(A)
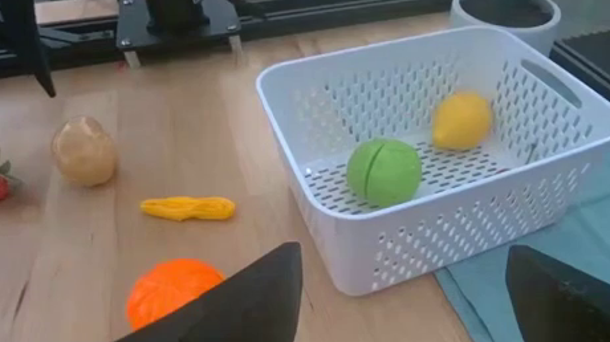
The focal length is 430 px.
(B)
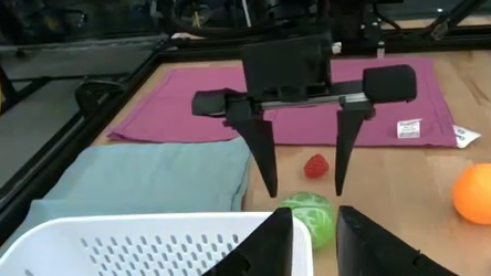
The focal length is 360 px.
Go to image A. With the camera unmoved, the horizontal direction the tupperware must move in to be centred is left.
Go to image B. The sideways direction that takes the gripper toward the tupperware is left.
